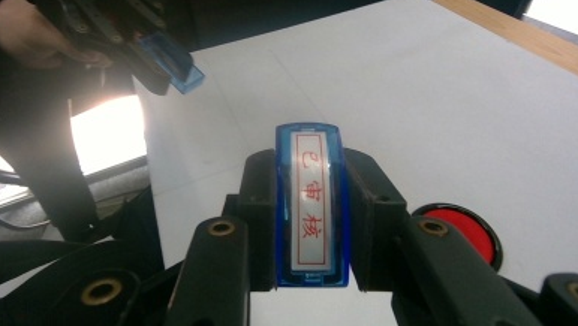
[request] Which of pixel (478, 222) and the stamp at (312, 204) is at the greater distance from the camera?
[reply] Pixel (478, 222)
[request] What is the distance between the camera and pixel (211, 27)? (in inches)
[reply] 47.6 inches
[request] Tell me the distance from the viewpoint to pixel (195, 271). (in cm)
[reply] 5.8 centimeters
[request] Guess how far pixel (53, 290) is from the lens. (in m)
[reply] 0.256 meters
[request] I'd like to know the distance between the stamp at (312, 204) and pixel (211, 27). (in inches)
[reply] 50.1 inches
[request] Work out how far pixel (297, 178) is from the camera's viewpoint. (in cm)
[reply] 9.2 centimeters
